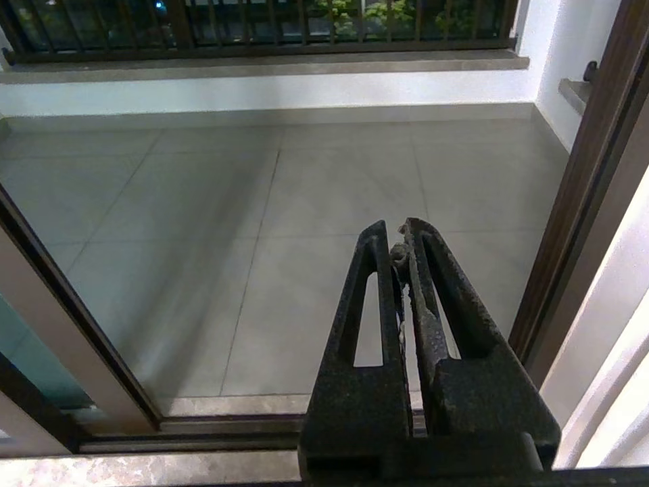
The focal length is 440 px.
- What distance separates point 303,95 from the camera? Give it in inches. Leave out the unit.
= 74.5
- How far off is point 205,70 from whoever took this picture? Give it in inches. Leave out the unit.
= 73.9
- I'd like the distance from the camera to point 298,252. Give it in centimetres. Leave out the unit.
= 132.6
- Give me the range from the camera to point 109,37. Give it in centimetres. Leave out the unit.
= 198.3
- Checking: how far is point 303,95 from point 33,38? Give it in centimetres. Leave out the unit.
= 121.4
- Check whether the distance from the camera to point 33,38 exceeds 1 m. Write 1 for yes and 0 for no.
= 1
